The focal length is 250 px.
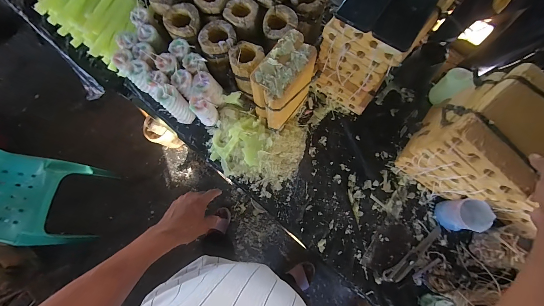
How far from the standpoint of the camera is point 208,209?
4.761 feet

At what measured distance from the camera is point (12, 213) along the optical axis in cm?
112.8

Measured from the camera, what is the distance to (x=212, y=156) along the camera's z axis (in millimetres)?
705

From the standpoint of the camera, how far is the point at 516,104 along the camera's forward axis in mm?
453

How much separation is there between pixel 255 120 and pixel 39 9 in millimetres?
744

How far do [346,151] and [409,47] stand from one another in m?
0.316

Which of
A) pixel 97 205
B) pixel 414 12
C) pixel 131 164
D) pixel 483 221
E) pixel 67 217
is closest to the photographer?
pixel 414 12

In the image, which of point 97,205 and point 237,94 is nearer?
point 237,94

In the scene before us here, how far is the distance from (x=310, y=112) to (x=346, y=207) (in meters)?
0.295

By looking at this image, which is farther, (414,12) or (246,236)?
(246,236)

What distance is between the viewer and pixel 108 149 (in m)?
1.621

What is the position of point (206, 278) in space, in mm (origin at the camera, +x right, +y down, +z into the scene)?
(-94, 180, 353)

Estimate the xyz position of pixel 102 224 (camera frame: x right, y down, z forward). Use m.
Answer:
(-0.980, 0.412, 1.420)

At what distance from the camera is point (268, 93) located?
533 millimetres

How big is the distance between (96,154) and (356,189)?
168.2 centimetres

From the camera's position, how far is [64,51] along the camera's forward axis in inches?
31.80

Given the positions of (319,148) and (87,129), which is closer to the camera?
(319,148)

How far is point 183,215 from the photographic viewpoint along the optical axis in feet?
1.525

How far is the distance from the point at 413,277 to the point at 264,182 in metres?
0.449

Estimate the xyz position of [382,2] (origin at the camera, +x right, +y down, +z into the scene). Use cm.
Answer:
(21.9, -29.8, 48.7)

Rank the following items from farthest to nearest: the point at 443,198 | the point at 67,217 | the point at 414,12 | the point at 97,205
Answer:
1. the point at 97,205
2. the point at 67,217
3. the point at 443,198
4. the point at 414,12

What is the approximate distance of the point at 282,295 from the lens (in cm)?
34.4

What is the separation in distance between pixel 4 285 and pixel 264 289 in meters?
1.599
